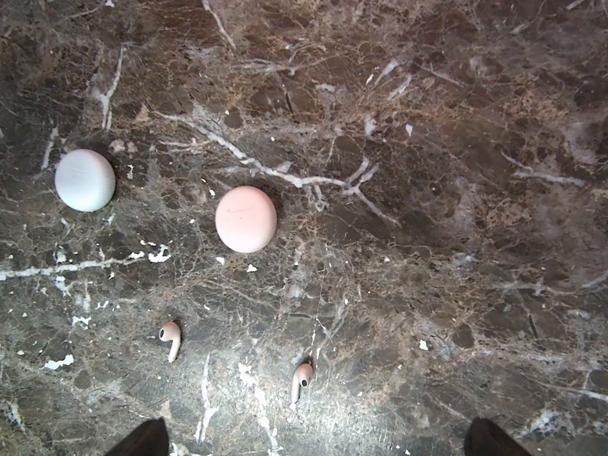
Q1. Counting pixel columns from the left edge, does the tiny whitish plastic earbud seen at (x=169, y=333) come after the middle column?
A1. no

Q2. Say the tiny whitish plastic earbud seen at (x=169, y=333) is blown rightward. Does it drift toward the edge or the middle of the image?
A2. the middle

